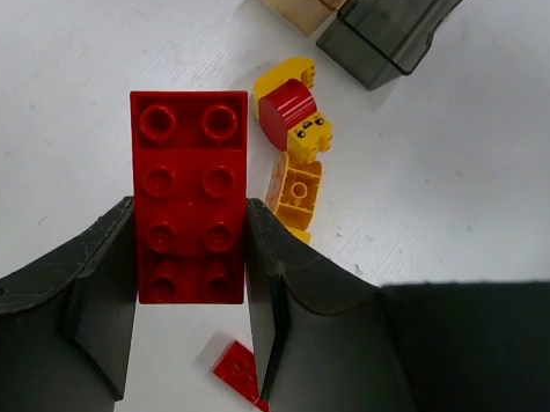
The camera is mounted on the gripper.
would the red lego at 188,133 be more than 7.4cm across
nope
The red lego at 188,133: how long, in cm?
about 6.1cm
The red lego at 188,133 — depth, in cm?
about 12.3cm
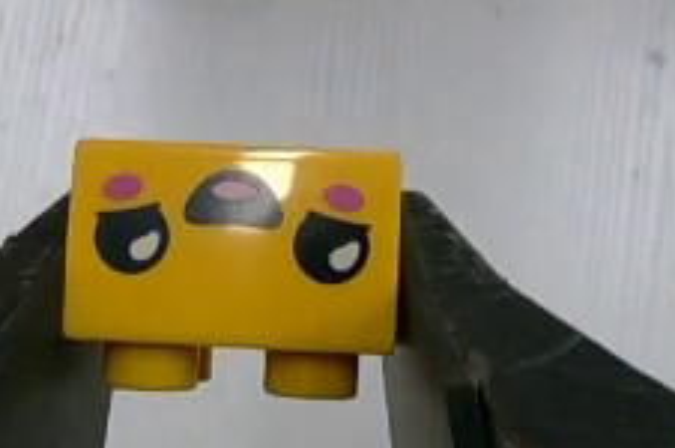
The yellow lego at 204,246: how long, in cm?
about 3.2cm
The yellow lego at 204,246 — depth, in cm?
about 11.2cm
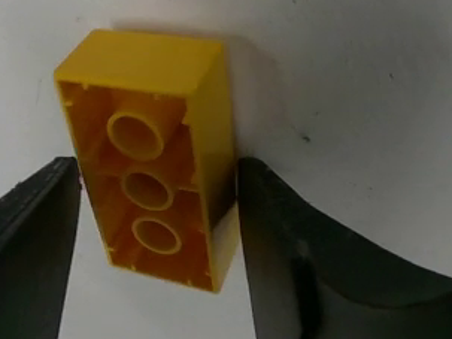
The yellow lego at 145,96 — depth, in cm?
about 11.6cm
